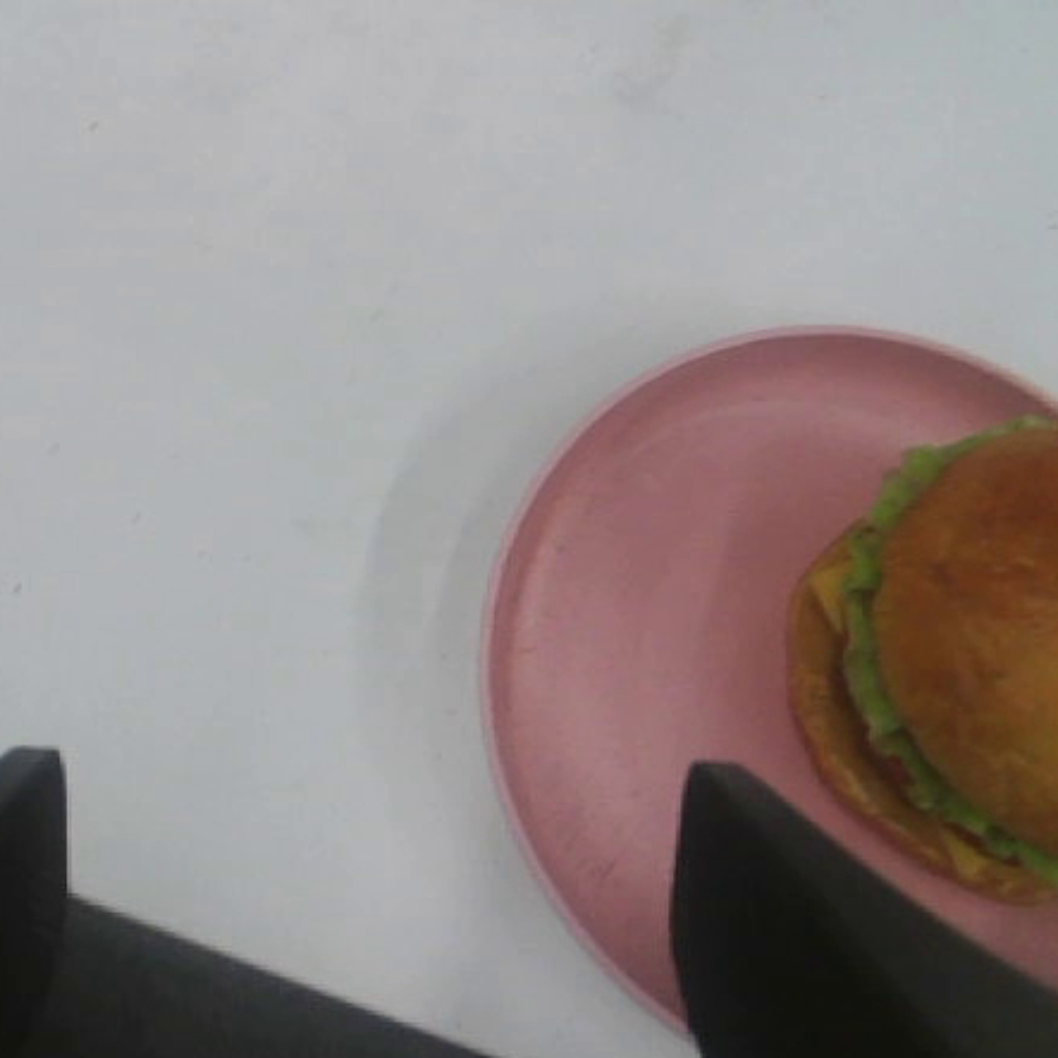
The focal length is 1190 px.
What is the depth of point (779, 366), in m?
0.348
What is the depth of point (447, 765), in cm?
32.8
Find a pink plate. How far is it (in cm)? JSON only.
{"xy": [648, 648], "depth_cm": 33.3}
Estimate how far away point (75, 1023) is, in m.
0.305
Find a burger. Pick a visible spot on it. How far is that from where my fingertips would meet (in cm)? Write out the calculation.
Where the fingertips would meet: at (386, 838), depth ≈ 12.0 cm
Burger: at (994, 648), depth ≈ 25.9 cm
Forward = object depth - fingertip depth = 25.9 - 12.0 = 13.9 cm
Right of the fingertips ≈ 13.1 cm
Down from the fingertips ≈ -0.6 cm
Total distance = sqrt(forward^2 + right^2 + down^2) = sqrt(13.9^2 + 13.1^2 + (-0.6)^2) = 19.1 cm
